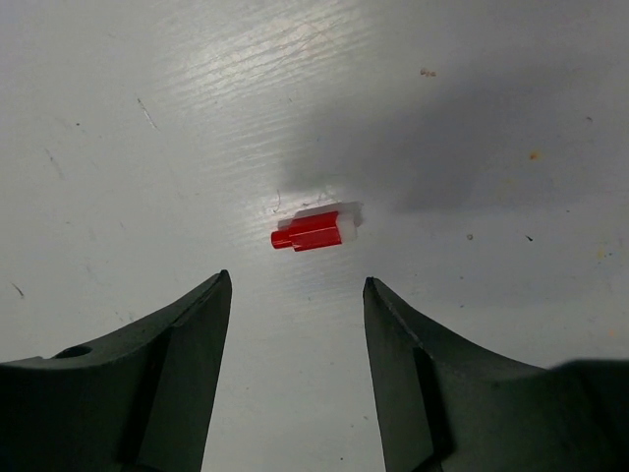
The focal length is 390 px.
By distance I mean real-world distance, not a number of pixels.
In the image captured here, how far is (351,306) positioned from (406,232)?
5.3 centimetres

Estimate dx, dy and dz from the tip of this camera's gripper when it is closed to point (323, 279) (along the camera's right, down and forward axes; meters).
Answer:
(0.012, 0.004, 0.056)

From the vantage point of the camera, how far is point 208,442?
295 millimetres

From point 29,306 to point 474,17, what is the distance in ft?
1.00

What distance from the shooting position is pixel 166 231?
0.21 meters

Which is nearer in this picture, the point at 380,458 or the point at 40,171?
the point at 40,171

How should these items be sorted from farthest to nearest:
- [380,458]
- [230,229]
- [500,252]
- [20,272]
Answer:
[380,458]
[20,272]
[230,229]
[500,252]

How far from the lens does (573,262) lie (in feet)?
0.58

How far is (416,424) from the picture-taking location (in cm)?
7.4

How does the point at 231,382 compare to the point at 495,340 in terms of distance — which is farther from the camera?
the point at 231,382

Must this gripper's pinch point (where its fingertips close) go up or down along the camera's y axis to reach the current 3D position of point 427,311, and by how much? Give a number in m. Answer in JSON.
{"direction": "down", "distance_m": 0.021}

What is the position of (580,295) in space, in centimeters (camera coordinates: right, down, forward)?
(12.9, 2.7, 18.4)

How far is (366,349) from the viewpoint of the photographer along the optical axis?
0.22 m

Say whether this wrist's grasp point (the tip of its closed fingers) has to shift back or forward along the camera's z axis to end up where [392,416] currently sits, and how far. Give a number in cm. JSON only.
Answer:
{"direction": "back", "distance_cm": 5.4}

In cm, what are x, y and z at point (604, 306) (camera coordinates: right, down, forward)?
(14.1, 3.3, 18.4)

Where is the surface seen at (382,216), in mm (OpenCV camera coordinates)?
(33, -10, 183)

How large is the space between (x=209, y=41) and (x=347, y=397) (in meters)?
0.21

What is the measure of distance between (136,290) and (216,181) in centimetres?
9.5

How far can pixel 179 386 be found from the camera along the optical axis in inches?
3.66

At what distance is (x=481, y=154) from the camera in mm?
162

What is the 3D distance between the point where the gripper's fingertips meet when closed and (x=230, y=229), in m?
0.07

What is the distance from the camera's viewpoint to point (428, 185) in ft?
0.56

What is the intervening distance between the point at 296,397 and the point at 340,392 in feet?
0.10

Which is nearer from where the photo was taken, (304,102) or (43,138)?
(304,102)

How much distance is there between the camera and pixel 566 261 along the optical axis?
177 mm

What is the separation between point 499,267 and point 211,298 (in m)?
0.14

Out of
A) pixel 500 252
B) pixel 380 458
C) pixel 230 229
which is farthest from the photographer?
pixel 380 458
